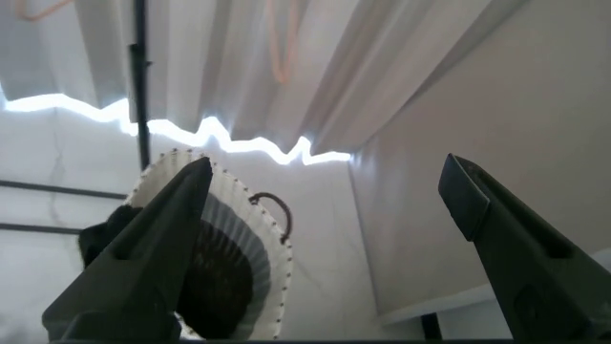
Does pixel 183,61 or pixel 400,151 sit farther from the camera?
pixel 400,151
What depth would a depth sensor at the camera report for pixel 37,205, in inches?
~38.7 inches
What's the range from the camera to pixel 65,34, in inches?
~38.4 inches
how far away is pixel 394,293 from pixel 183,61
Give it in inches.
~45.1 inches
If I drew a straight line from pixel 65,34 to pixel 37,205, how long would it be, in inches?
~22.1 inches
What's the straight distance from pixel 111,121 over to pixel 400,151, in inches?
~46.8 inches
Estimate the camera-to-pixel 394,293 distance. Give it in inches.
~46.2 inches
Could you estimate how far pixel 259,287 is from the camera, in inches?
~35.6 inches
